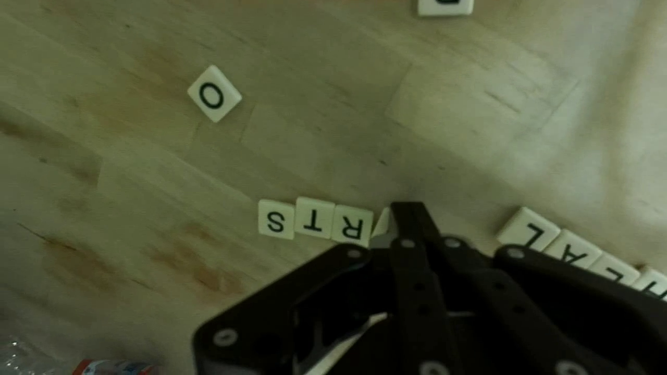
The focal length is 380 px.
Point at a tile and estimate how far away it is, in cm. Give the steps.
Position in the image: (214, 94)
Edges: (198, 77), (230, 110)
Size in pixels = √((230 - 198)² + (110 - 77)²) = 46 px
True size ≈ 1.9 cm
Depth = focal length × true size / size in pixels = 380 × 1.9 / 46 = 15.7 cm
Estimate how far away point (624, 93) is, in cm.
13.8
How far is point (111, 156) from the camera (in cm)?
19.9
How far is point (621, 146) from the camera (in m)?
0.145
